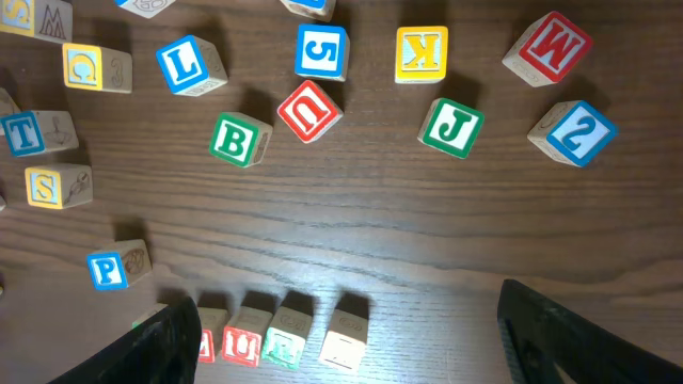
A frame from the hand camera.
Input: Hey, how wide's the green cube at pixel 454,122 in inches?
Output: 1.3
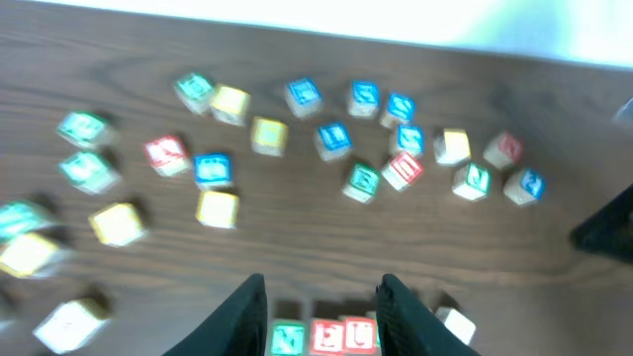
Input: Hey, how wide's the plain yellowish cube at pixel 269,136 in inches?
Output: 1.5
